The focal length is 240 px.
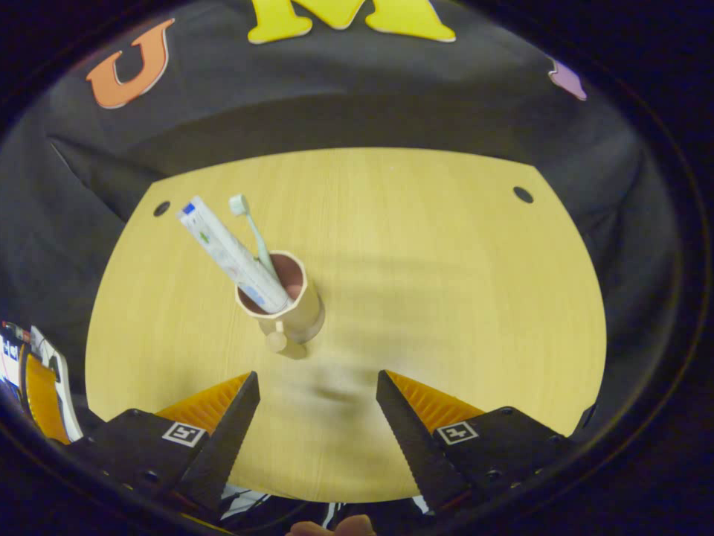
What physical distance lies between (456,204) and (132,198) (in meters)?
0.88

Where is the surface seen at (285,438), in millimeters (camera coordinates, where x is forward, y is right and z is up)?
(222, -81, -252)

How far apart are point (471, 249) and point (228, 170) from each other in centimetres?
53.0

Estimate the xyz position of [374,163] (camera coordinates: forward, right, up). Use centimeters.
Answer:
(44.7, 4.3, 24.3)

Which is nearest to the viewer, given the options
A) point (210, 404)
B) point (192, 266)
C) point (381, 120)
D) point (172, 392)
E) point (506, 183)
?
point (210, 404)

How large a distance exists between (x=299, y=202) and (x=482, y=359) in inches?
15.97

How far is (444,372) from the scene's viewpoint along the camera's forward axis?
270 millimetres

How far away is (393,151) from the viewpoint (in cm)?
46.8

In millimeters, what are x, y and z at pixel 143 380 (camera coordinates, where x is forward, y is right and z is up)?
(237, -356, -223)

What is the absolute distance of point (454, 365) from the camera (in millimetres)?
274

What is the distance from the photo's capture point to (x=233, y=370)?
0.26 metres

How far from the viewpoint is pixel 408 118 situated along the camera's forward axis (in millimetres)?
376

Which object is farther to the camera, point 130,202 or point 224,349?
point 130,202

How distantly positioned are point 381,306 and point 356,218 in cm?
16.6

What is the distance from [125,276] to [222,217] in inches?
11.08

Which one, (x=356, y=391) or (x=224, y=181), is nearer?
(x=356, y=391)

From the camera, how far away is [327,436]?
22.7cm

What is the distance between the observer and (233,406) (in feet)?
0.29

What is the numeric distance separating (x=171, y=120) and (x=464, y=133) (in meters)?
0.61

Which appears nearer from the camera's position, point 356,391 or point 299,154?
point 356,391

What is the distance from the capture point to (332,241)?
35.7 cm

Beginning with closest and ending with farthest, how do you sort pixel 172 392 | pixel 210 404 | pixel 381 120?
pixel 210 404, pixel 172 392, pixel 381 120

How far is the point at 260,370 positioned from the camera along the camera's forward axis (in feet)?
0.87
